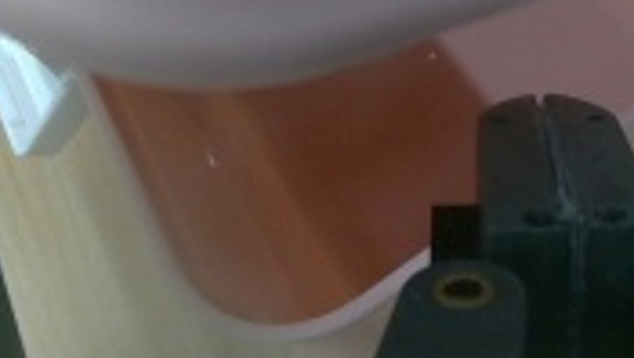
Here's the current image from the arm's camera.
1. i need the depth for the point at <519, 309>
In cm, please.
I'd say 6.9cm.
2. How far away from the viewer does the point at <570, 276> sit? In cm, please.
7.8cm.
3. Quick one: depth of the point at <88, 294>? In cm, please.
I'd say 29.9cm.
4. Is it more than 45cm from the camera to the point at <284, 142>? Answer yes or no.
no
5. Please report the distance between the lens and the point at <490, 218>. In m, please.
The point at <490, 218> sits about 0.081m away.
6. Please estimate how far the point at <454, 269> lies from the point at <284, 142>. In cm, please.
approx 21.9cm
